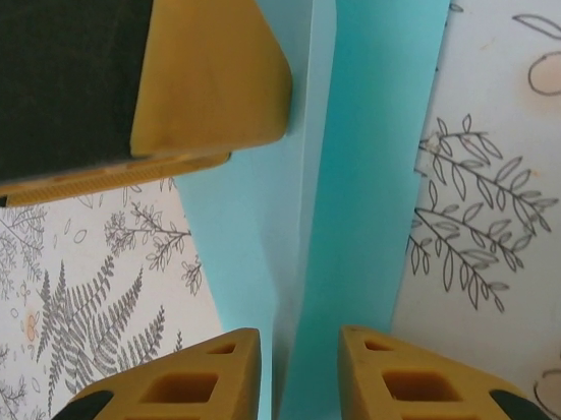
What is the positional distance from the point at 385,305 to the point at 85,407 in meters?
0.062

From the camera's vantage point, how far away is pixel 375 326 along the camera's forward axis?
0.093 m

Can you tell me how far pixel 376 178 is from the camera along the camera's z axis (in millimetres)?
92

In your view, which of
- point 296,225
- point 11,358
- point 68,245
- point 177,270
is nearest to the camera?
point 296,225

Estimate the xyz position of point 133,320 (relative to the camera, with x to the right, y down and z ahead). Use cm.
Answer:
(-5.6, 4.3, 15.8)

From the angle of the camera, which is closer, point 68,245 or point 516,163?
point 516,163

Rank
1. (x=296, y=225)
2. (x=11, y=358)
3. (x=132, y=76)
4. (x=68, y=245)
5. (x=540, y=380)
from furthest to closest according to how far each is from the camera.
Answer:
(x=11, y=358)
(x=68, y=245)
(x=296, y=225)
(x=540, y=380)
(x=132, y=76)

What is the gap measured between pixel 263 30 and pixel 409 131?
3.9 centimetres

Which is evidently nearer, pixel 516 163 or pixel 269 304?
pixel 516 163

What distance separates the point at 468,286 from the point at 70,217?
17.7 centimetres

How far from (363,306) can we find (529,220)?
4.0 centimetres

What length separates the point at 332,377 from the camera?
0.100 metres

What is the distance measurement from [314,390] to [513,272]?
57 millimetres

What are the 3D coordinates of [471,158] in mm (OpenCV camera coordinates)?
(39, -11, 80)

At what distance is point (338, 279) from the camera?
9.8 centimetres

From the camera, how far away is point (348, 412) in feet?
0.260

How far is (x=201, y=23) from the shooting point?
5.5cm

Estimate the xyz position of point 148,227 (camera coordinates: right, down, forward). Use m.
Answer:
(-0.049, 0.006, 0.152)

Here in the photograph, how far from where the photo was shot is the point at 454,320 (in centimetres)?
8.2

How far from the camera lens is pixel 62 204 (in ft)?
0.649

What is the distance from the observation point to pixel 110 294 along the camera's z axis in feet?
0.554

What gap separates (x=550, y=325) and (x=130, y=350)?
14.3cm
